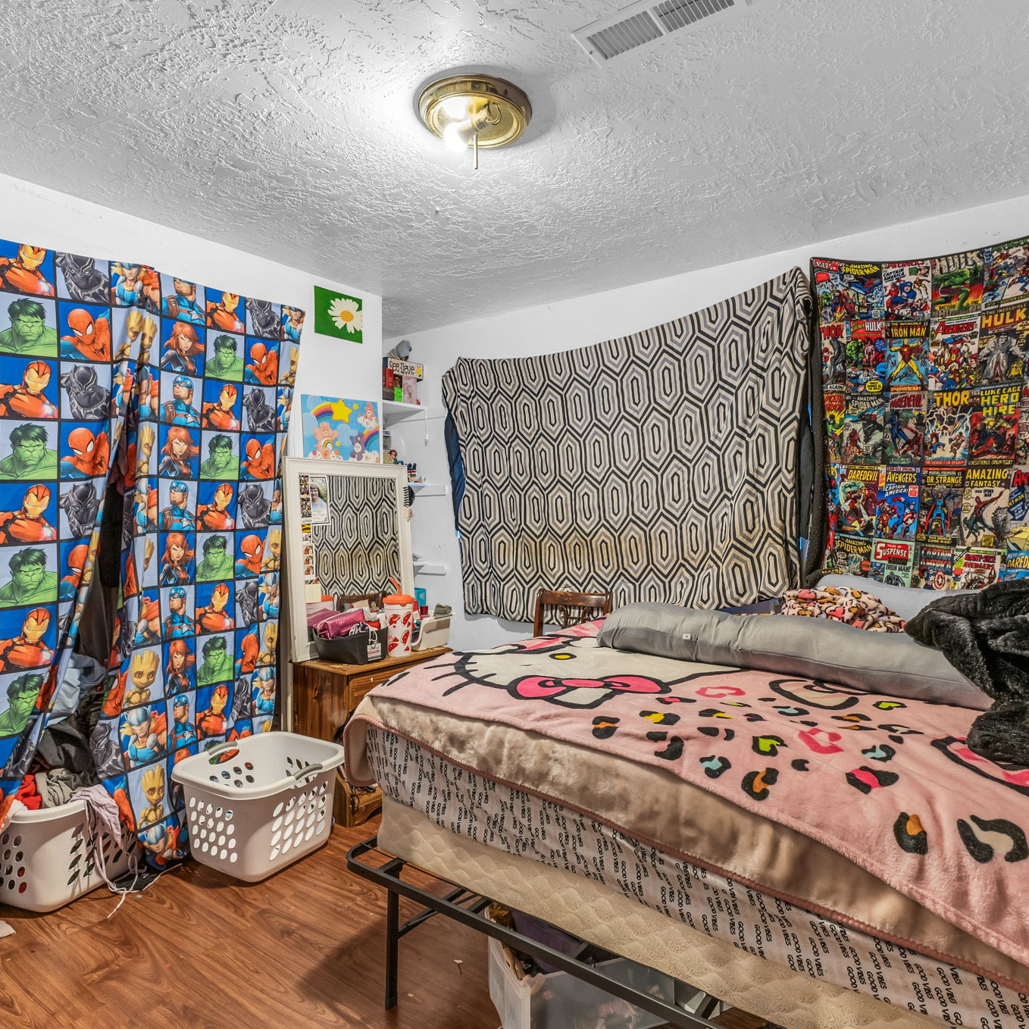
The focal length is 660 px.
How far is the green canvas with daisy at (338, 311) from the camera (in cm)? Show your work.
Opposite edges: (316, 286), (362, 342)
Physical span ≈ 36.6 cm
Span in pixels = √((362 - 316)² + (342 - 286)²) = 72 px
Distance = focal length × physical span / span in pixels = 660 × 36.6 / 72 = 335.5 cm
